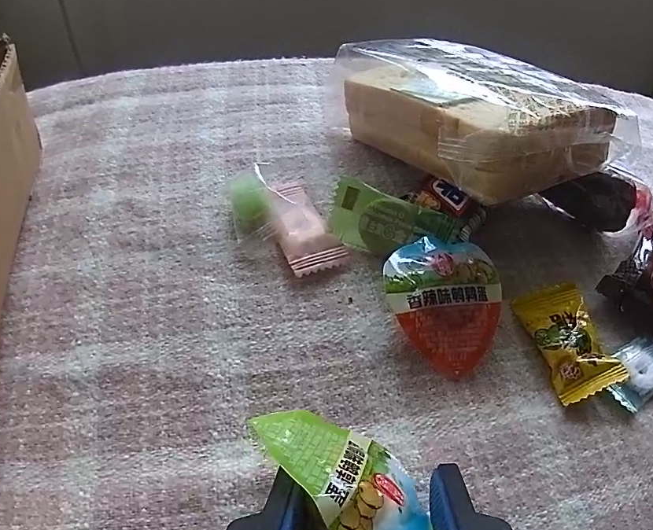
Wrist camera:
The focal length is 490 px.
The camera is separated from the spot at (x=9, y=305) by 154 mm.
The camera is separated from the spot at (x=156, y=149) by 214 mm.
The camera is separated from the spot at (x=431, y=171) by 178 mm.
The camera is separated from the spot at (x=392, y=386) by 146 mm.
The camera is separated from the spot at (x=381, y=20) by 629 mm.
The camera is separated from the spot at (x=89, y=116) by 230 mm.
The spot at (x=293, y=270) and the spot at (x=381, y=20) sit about 584 mm from each other.
